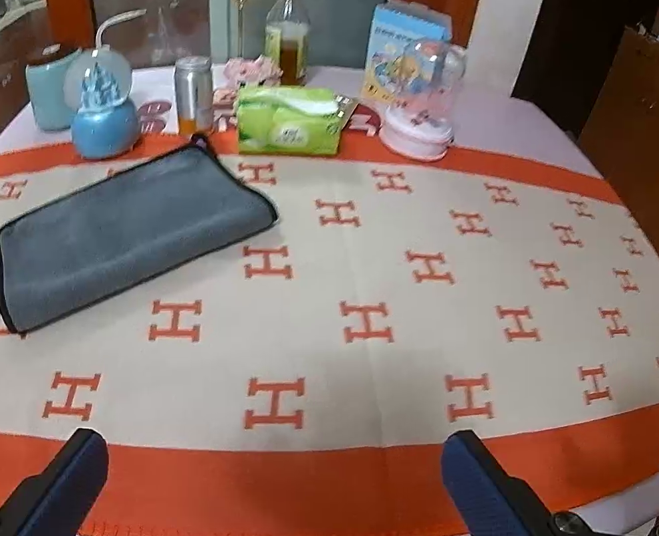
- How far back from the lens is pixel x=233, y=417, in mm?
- 298mm.
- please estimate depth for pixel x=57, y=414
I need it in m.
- 0.268m.
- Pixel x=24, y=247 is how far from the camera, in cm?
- 36.3cm.
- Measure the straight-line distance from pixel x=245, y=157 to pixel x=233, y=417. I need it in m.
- 0.351m.
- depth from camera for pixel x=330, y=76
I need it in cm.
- 76.3cm.
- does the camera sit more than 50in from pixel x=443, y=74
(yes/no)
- No.
